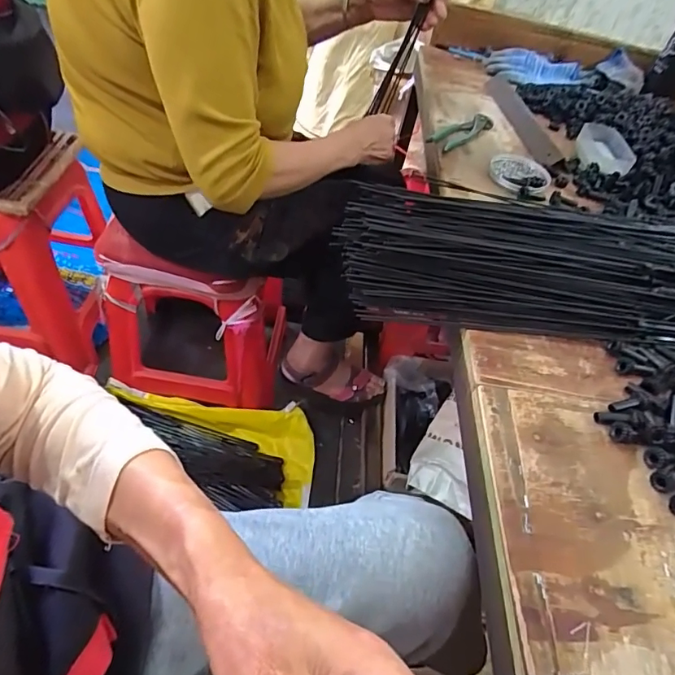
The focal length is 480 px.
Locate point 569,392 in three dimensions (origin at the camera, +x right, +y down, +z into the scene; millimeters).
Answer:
(222, 52, 463)

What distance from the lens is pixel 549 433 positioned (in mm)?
425

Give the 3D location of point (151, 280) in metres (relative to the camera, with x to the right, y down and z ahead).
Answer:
(-0.349, -0.108, 0.908)

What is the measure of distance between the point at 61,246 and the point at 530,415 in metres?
1.406

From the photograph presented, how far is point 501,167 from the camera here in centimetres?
72.5

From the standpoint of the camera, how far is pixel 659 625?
0.336 meters

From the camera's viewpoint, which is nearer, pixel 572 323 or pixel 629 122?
pixel 572 323

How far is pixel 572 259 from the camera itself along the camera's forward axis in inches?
20.49

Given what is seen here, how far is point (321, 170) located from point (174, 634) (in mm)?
596

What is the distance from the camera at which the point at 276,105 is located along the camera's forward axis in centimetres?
68.6

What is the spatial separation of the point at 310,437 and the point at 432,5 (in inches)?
34.92

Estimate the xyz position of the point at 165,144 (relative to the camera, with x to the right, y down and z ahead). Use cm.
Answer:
(-24.6, -27.6, 69.3)

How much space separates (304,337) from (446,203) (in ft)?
1.679

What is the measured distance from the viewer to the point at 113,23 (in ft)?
1.856

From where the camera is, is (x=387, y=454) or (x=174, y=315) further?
(x=174, y=315)

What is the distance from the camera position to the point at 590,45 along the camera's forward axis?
3.304 feet

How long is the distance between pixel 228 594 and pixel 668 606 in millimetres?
322

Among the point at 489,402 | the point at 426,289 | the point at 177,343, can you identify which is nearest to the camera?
the point at 489,402

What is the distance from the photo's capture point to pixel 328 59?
1813 mm

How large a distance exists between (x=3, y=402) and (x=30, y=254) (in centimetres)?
84.4

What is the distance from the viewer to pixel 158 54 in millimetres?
586

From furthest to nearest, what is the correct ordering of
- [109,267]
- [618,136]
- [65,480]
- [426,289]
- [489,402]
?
1. [109,267]
2. [618,136]
3. [426,289]
4. [489,402]
5. [65,480]

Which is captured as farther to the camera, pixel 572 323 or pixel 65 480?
pixel 572 323
